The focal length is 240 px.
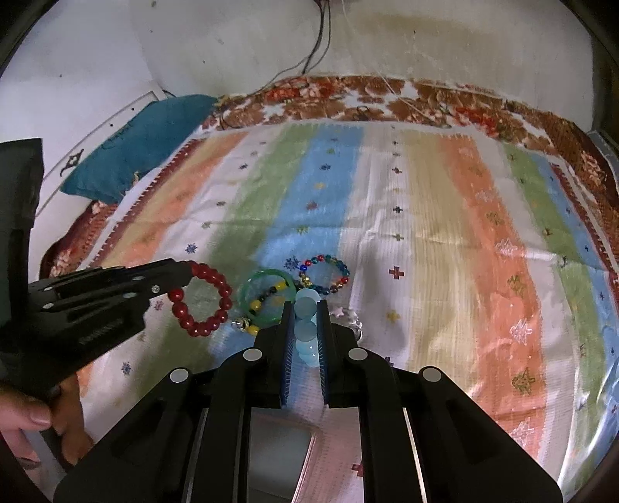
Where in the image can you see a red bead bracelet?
(205, 300)

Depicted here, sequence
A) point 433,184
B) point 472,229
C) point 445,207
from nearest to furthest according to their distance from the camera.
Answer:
point 472,229
point 445,207
point 433,184

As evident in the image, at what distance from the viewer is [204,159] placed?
0.587 meters

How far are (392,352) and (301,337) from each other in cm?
15.2

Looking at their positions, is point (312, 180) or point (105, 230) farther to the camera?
point (105, 230)

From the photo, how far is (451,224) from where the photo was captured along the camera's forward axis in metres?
0.316

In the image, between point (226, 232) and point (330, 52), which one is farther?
point (330, 52)

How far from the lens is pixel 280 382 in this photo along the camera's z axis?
2.64 inches

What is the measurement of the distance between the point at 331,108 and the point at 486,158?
48.4cm

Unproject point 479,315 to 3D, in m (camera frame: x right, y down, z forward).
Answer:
(0.208, 0.076, 0.228)

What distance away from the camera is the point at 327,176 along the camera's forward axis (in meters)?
0.438

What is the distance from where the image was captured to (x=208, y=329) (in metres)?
0.179

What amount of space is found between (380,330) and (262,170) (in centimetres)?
39.9

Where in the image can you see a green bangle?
[267, 296]

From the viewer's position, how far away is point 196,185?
1.668 feet

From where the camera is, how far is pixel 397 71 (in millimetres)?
626

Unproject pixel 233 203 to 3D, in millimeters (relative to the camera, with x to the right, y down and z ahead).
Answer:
(-146, -95, 437)

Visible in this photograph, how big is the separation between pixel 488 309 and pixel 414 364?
0.401ft

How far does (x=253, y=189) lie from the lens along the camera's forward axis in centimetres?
45.1
